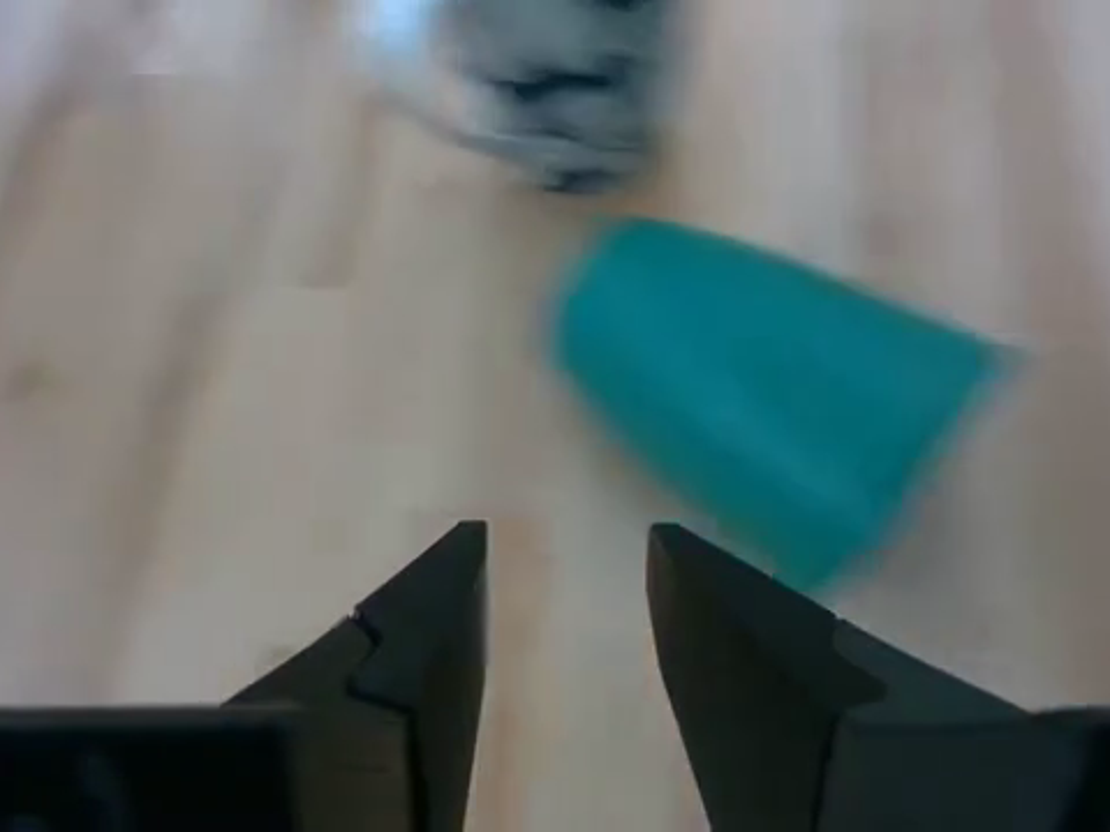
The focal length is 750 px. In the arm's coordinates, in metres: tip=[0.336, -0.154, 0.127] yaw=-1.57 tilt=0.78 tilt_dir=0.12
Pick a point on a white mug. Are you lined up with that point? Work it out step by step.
White mug: at (558, 61)
Spot straight below the gripper: (585, 657)
Error right in the image ~ 0.001 m
Error up in the image ~ 0.143 m
Image right, in the arm's axes = (cos(yaw), sin(yaw)) = (cos(-1.57), sin(-1.57)) = (0.001, -1.000)
Image up, in the arm's axes = (-sin(yaw), cos(yaw)) = (1.000, 0.001)
Move = error right * image right + error up * image up = 0.001 * (0.001, -1.000) + 0.143 * (1.000, 0.001) = (0.143, -0.001) m
Goal = tip + move = (0.336, -0.154) + (0.143, -0.001) = (0.479, -0.155) m
Length of the move = sqrt(0.143**2 + (-0.001)**2) = 0.143 m
Lined up (within 0.02 m)? 0.143 >= 0.02, so no
